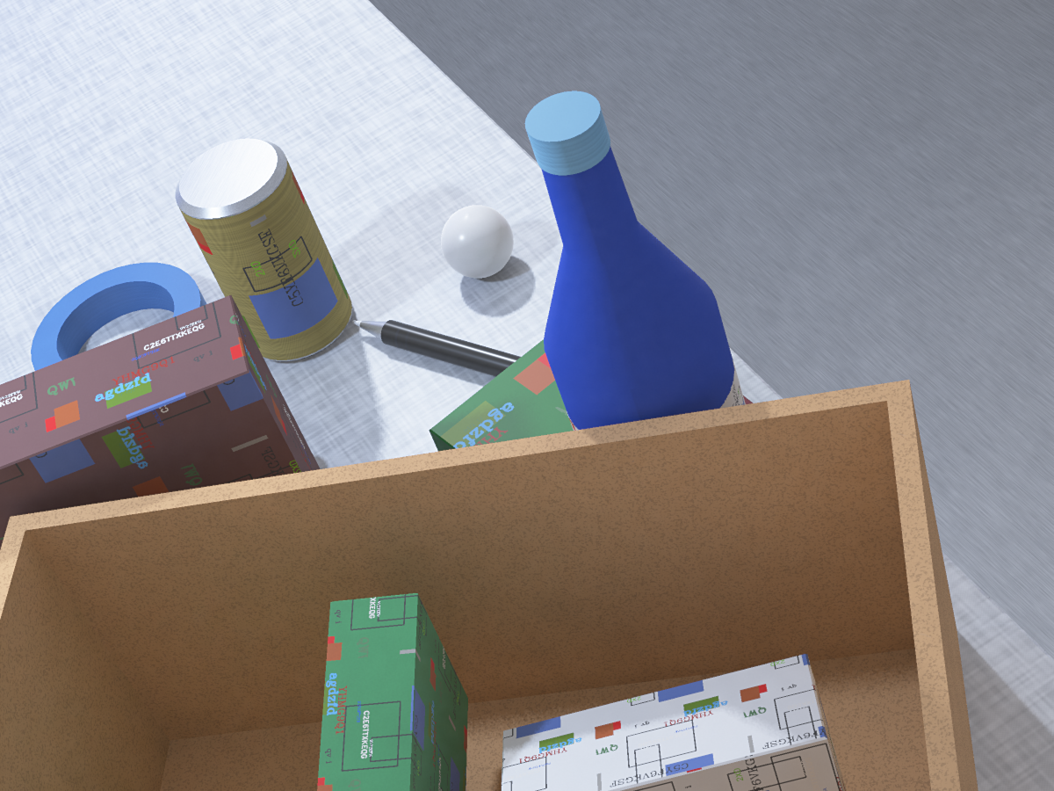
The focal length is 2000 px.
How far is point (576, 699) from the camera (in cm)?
95.3
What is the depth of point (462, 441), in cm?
98.8
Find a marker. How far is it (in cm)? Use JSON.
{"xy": [439, 346], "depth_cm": 113.4}
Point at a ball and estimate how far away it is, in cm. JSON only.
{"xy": [477, 241], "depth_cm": 115.5}
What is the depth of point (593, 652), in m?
0.934
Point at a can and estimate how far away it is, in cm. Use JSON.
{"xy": [264, 247], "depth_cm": 111.4}
